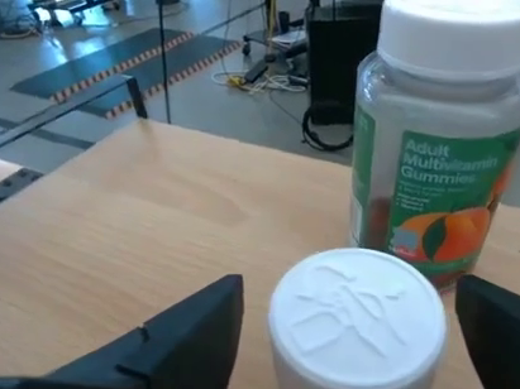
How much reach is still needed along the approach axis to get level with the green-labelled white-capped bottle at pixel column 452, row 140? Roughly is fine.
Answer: 4 centimeters more.
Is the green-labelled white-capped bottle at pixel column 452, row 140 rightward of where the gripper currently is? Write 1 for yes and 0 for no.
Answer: 1
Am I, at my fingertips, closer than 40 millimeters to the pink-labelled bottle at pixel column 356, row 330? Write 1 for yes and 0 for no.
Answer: 1
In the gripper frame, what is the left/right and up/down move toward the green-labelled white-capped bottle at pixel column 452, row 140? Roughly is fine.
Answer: The gripper should go 3 centimeters to the right and 3 centimeters up.
